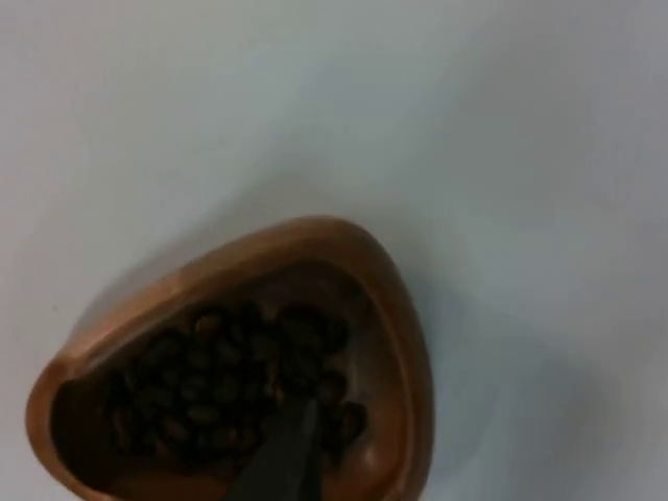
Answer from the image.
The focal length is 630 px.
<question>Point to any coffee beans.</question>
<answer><224, 391></answer>
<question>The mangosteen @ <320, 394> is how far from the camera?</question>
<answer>Mangosteen not found</answer>
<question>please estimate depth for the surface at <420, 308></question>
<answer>~6.9 in</answer>
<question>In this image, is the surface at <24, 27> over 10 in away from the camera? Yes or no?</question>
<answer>No</answer>
